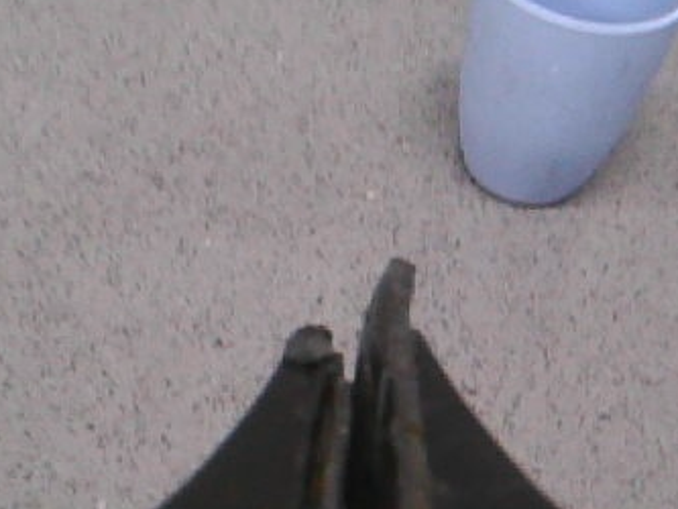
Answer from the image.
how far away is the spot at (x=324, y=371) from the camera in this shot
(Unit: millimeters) 110 millimeters
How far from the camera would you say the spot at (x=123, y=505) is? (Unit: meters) 0.319 meters
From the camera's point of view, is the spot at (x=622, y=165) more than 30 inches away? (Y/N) N
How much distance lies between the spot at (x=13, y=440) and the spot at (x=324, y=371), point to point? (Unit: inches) 9.7 inches
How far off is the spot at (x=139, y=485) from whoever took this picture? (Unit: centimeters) 32.4 centimeters
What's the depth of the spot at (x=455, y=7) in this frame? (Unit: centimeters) 49.4 centimeters
